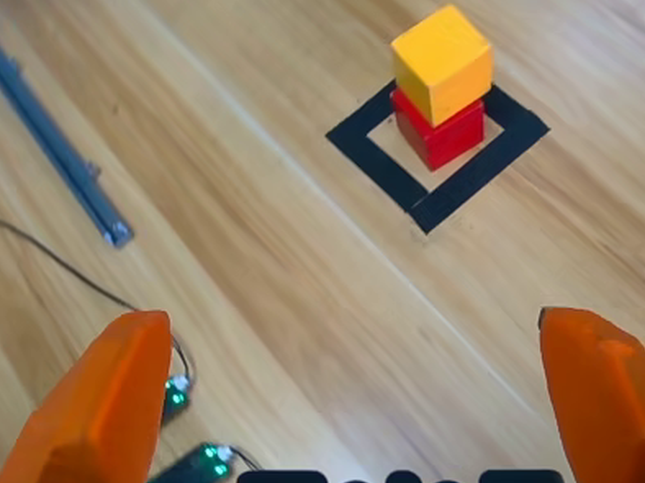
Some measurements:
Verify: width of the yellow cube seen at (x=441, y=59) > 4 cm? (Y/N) Y
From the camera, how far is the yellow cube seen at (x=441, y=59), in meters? 0.34 m
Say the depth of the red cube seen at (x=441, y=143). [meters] 0.38 m
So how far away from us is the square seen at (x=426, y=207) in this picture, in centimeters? 40 cm
